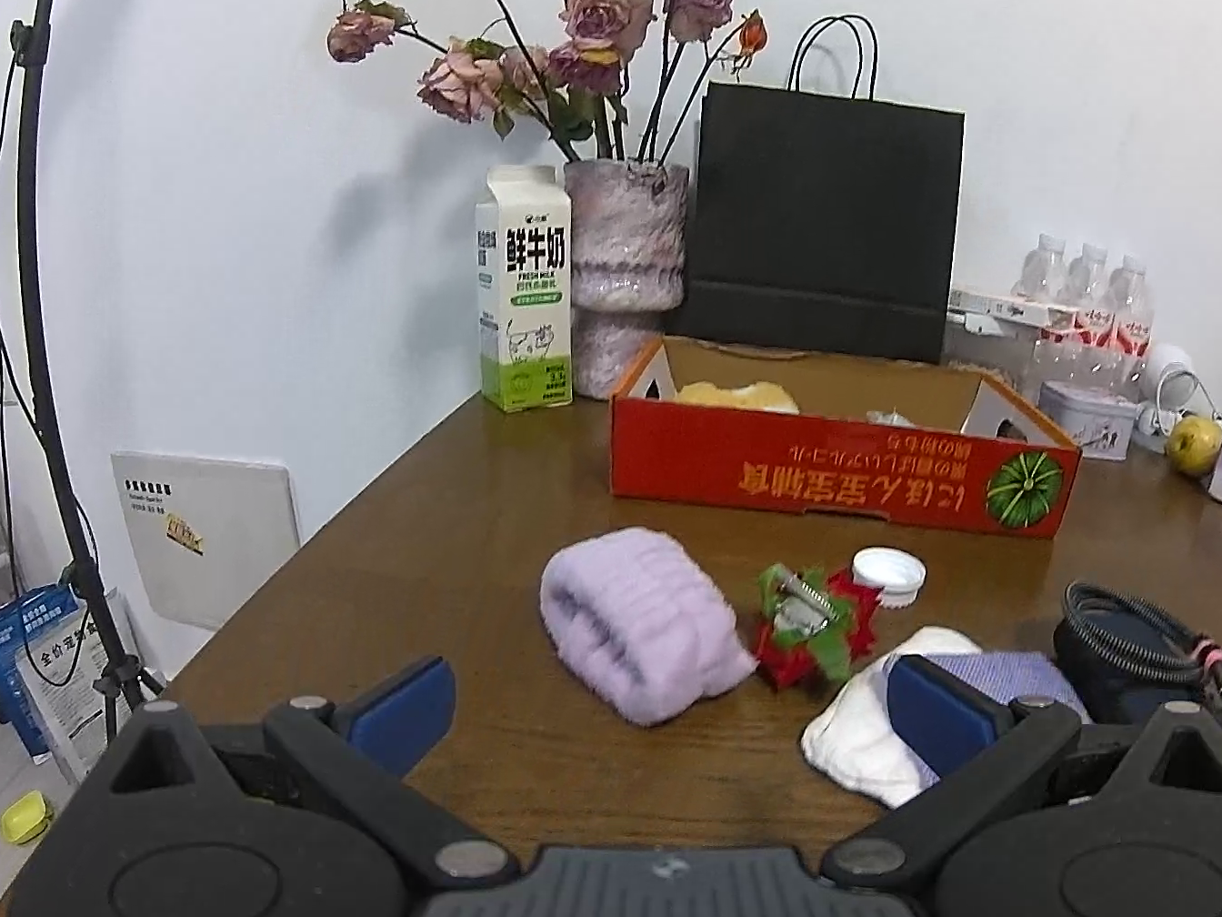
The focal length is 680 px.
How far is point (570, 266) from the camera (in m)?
0.61
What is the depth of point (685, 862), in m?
0.06
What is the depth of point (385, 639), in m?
0.30
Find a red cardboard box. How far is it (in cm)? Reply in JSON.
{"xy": [986, 464], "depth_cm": 41.9}
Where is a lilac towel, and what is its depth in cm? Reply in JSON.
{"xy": [637, 619], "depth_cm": 25.5}
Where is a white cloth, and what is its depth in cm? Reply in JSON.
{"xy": [849, 743], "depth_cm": 23.8}
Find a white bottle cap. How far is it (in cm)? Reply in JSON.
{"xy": [900, 583], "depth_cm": 34.7}
